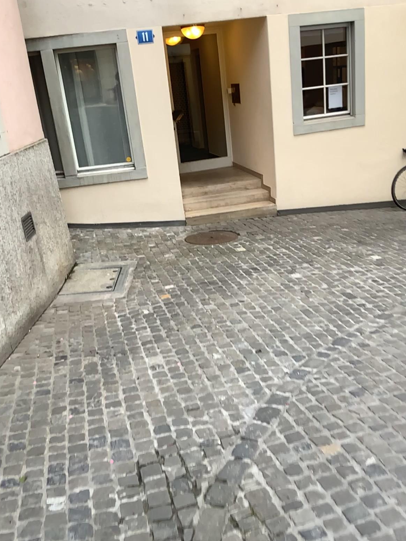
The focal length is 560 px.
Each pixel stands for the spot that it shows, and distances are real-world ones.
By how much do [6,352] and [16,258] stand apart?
904 mm

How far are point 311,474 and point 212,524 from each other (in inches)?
19.8

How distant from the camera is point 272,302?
4.63 m

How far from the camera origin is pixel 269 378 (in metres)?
3.36

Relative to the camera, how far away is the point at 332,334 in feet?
13.0

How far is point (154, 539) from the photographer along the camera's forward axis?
2.15 metres

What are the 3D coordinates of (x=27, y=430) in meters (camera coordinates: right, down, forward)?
(-0.95, 0.86, 2.98)

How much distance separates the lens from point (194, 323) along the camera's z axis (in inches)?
169

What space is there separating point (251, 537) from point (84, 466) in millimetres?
931

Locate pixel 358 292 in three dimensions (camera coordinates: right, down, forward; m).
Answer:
(1.35, 0.19, 4.81)

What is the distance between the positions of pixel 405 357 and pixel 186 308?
181cm

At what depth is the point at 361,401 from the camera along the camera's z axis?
3.00 m

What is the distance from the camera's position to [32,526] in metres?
2.25

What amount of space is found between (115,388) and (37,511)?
1087mm

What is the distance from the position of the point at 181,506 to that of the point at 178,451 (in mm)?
398

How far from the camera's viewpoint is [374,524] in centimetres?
206

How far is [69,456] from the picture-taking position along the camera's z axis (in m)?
2.72

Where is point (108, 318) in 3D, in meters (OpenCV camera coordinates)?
(-0.78, 0.39, 4.55)
